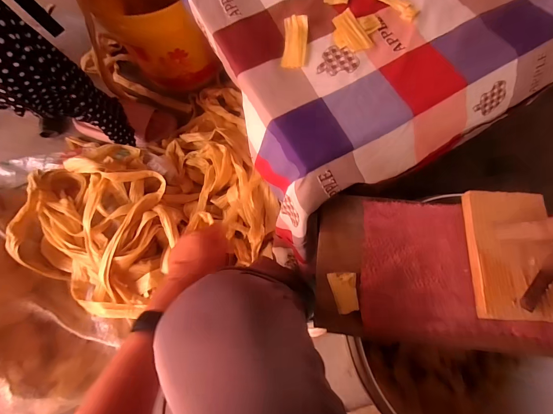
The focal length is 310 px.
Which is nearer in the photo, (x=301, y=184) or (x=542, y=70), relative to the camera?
(x=301, y=184)

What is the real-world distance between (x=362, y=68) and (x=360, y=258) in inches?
8.56

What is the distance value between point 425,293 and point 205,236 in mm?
299

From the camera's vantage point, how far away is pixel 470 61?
32.7 cm

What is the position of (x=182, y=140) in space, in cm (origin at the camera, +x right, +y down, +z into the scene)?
(-22.0, -16.1, 74.8)

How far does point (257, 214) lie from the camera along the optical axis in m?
0.614

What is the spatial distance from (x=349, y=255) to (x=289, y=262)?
0.221m

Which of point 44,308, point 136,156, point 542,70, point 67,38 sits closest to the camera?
point 542,70

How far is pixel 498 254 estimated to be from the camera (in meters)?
0.329

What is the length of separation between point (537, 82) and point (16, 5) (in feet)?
3.330

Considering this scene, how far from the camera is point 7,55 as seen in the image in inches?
17.27

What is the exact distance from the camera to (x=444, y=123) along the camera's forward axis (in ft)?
1.131

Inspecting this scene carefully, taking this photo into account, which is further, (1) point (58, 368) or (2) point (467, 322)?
(1) point (58, 368)

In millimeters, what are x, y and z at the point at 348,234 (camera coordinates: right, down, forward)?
(88, 32, 368)

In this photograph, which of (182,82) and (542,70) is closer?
(542,70)

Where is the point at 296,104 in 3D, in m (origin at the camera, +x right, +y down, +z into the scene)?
(0.023, -0.111, 0.328)

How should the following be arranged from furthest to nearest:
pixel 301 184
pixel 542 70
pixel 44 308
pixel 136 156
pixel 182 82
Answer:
pixel 182 82
pixel 136 156
pixel 44 308
pixel 542 70
pixel 301 184

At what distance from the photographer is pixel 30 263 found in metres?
0.584

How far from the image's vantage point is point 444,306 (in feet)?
1.093

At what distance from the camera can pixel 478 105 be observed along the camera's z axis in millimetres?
349

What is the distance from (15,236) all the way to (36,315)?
142 millimetres

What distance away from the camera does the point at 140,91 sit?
87.5 cm

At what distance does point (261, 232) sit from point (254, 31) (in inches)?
13.84
